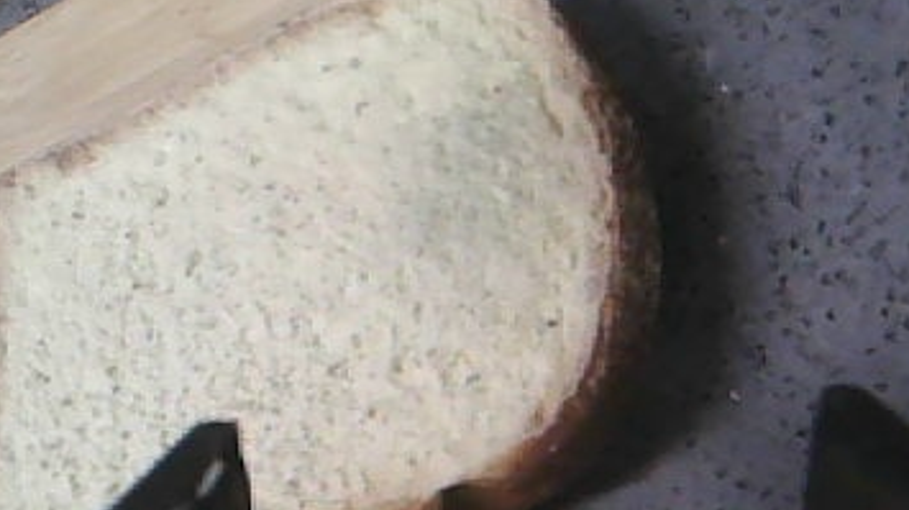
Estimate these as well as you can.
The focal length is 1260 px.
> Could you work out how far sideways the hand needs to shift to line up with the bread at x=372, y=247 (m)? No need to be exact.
left: 0.03
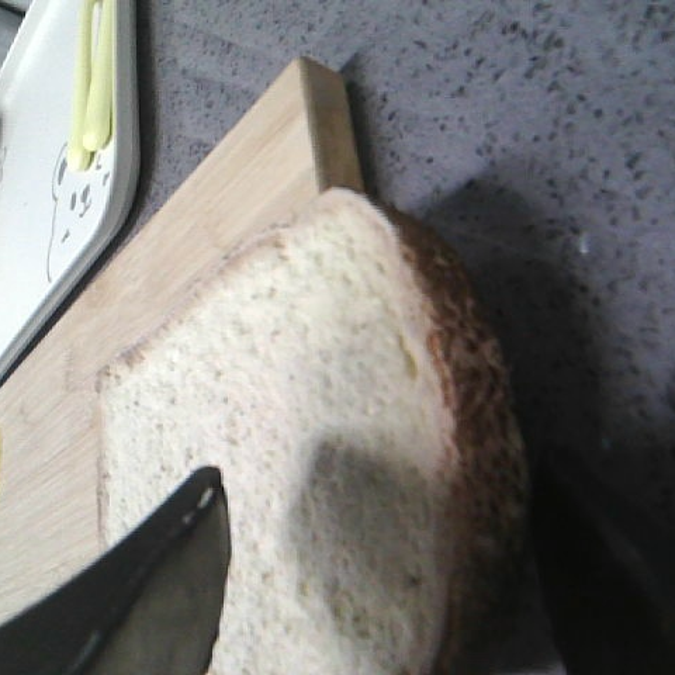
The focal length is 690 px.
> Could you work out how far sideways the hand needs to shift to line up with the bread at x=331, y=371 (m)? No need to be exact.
left: 0.01
